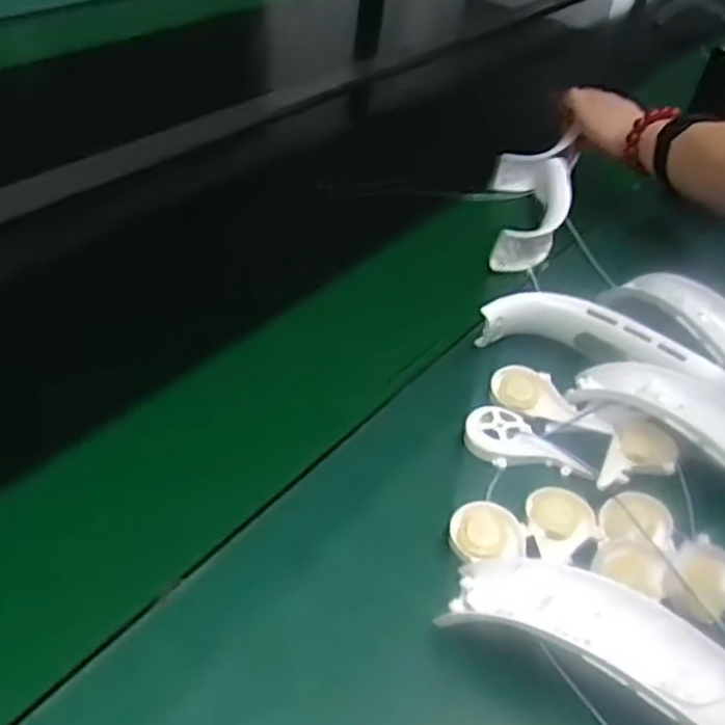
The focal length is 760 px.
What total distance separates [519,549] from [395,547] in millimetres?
76

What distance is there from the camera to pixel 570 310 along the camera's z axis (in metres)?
0.601

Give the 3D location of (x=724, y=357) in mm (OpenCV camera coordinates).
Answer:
(293, -4, 614)

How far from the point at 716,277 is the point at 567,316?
0.336 metres

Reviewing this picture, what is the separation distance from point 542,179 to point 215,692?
25.71 inches

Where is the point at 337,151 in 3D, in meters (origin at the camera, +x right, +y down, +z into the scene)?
(-0.060, -0.500, 1.796)

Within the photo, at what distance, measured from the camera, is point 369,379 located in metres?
0.596

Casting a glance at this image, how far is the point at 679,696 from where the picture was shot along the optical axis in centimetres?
40.2

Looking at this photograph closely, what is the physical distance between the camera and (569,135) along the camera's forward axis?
0.863m

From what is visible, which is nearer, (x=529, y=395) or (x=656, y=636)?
(x=656, y=636)

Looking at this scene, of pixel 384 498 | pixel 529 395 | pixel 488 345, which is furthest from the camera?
pixel 488 345

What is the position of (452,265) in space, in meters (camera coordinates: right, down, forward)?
(0.090, -0.098, 0.765)

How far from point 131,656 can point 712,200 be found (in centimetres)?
64.4

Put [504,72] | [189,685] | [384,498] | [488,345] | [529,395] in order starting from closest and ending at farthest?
[189,685] → [384,498] → [529,395] → [488,345] → [504,72]

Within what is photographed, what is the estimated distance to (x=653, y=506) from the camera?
486 mm

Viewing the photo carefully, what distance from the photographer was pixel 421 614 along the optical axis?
432 mm

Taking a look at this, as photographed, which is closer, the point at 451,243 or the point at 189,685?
the point at 189,685

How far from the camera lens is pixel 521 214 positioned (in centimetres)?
88.0

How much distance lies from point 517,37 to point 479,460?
4.039 ft

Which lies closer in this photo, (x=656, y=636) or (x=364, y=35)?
(x=656, y=636)

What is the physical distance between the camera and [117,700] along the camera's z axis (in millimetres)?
379

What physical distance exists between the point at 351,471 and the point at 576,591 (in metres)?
0.164

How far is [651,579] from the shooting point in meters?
0.461
